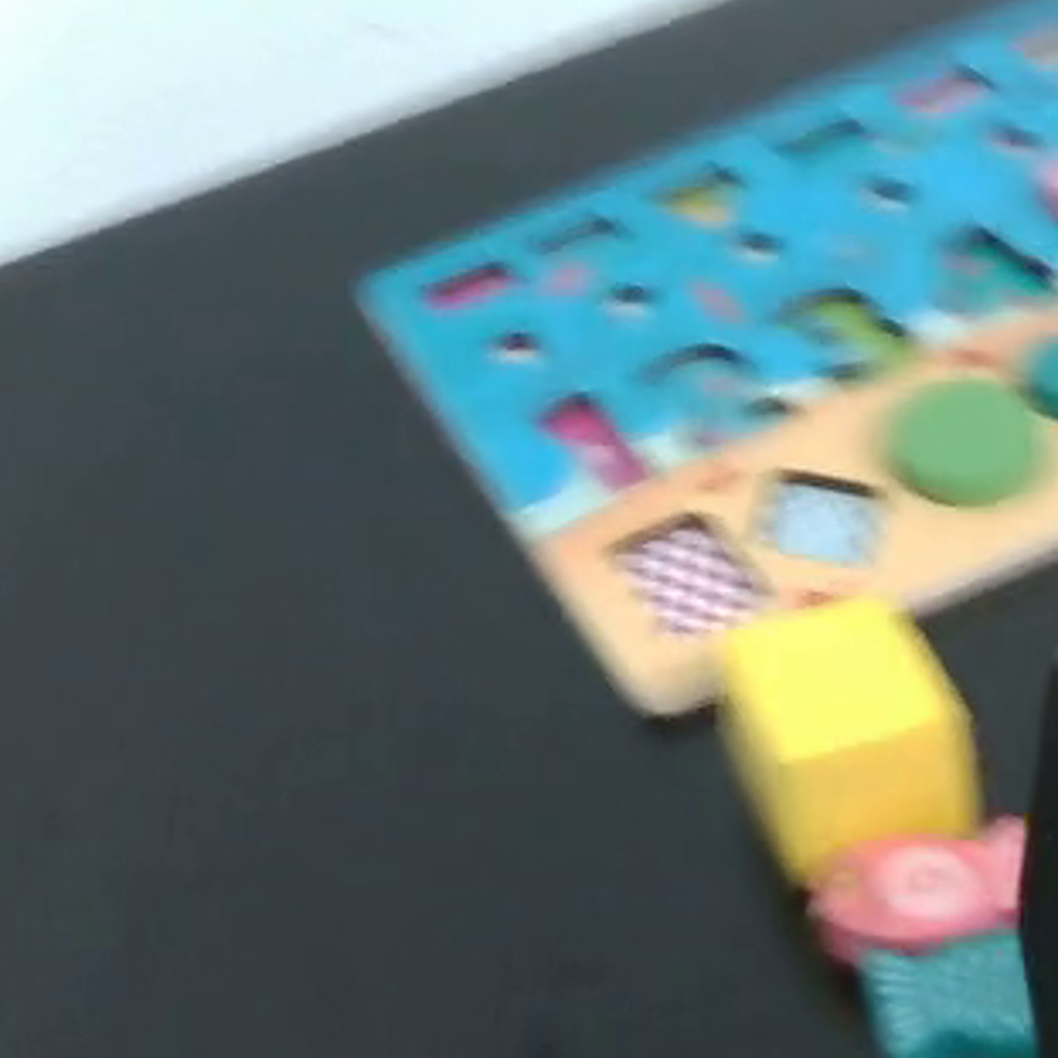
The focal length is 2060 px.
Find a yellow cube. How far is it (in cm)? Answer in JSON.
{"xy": [841, 719], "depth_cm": 38.8}
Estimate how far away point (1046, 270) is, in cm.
51.9
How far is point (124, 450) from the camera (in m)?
0.56
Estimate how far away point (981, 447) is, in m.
0.47
